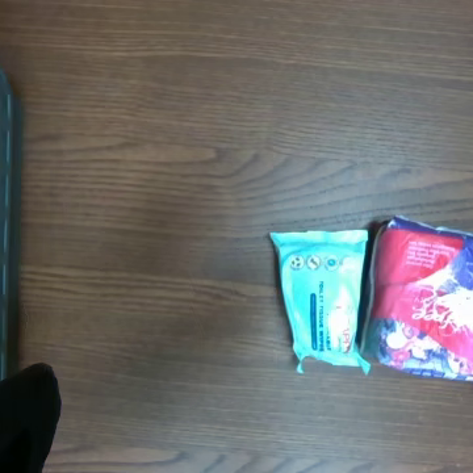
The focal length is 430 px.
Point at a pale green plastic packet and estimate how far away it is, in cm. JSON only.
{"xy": [321, 255], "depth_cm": 38.0}
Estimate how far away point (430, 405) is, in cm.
40.9
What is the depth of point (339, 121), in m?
0.41
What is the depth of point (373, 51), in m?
0.41
